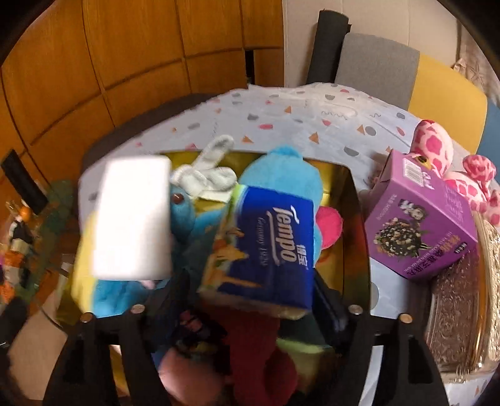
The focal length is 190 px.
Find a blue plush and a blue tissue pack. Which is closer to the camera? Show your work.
Blue plush: pixel (282, 171), depth ≈ 17.2 cm
Blue tissue pack: pixel (261, 261), depth ≈ 8.9 cm
Depths: 8.9 < 17.2
Answer: blue tissue pack
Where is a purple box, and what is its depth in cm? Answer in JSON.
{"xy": [402, 231], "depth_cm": 13.1}
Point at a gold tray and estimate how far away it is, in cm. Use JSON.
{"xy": [342, 265], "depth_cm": 18.0}
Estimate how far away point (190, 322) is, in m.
0.10
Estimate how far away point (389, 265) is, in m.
0.17
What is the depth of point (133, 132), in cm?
47.6
